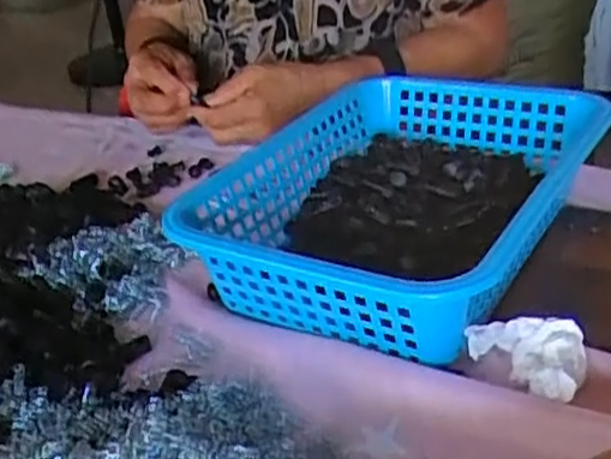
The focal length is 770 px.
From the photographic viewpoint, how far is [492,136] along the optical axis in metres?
0.652

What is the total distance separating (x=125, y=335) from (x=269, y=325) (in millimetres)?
97

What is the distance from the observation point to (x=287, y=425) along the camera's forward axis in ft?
1.378

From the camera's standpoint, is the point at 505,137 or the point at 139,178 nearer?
the point at 505,137

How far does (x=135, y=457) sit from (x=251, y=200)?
234 millimetres

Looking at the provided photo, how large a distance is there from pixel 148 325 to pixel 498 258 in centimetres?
23.9

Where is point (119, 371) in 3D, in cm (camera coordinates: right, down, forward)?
(-11.6, 8.9, 47.9)

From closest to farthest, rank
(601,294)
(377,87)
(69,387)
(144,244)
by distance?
(69,387), (601,294), (144,244), (377,87)

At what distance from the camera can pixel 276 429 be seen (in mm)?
413

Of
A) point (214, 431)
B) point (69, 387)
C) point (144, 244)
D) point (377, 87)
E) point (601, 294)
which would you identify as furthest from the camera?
point (377, 87)

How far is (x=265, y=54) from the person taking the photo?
88.3 centimetres

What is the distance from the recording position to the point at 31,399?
1.403ft

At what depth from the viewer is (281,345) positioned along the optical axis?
0.487 metres

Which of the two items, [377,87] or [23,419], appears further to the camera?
[377,87]

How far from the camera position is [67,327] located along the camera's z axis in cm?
50.2

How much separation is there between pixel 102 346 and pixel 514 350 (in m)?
0.254

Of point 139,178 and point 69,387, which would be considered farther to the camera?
point 139,178

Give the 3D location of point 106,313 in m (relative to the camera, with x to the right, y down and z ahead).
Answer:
(-0.138, 0.058, 0.529)

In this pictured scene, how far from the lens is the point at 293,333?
48.9 centimetres

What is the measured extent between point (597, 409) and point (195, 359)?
23.5 centimetres

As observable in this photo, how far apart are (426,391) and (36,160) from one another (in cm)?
60.6

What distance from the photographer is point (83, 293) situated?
0.539 m

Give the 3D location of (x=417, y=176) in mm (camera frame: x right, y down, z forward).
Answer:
(83, -40, 581)
